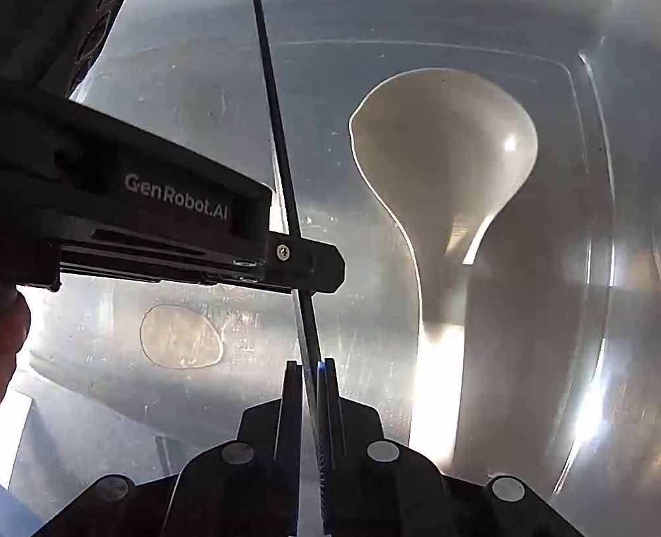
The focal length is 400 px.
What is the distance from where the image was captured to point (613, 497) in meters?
0.156

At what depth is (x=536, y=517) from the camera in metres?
0.058

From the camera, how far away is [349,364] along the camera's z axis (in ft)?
0.654

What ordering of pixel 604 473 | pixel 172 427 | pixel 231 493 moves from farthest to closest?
pixel 172 427 > pixel 604 473 > pixel 231 493

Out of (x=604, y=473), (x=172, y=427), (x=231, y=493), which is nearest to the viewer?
(x=231, y=493)

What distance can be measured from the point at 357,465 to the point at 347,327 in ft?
0.406

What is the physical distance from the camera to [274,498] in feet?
0.225

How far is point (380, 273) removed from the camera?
200 millimetres

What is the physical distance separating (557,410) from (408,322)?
0.092 m

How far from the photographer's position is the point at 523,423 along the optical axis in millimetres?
175

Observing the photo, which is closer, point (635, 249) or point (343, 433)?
point (343, 433)

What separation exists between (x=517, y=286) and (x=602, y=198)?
0.068m

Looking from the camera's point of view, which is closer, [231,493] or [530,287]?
[231,493]

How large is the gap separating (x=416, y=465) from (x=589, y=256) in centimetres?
15.8

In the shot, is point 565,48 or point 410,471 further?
point 565,48

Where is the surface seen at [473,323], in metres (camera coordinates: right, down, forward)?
(0.069, 0.027, 0.186)

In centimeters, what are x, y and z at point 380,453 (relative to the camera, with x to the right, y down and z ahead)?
(1.1, 3.9, 7.9)

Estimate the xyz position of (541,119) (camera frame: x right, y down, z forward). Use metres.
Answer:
(0.114, -0.078, 0.184)

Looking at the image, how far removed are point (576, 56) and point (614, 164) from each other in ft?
0.222

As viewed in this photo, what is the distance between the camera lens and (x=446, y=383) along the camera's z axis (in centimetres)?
18.6

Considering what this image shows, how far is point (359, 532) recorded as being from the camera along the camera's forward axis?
65 mm

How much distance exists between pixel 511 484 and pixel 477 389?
0.398 ft

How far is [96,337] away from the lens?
24.4 cm
